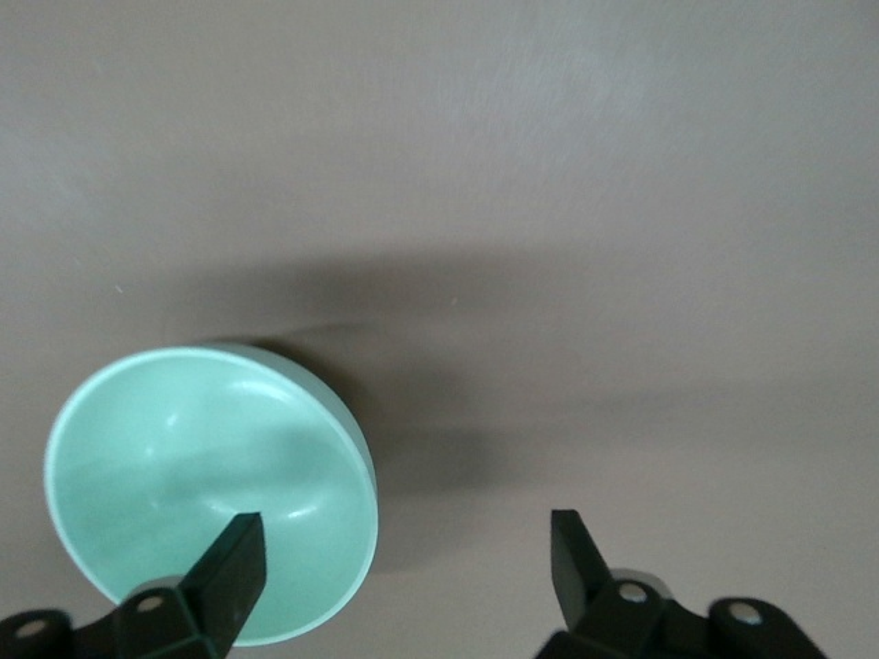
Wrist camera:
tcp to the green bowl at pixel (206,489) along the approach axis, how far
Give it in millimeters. 95
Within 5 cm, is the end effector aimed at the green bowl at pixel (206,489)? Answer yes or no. No
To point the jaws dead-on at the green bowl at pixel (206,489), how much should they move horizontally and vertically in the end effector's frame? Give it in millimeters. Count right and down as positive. (-105, 29)
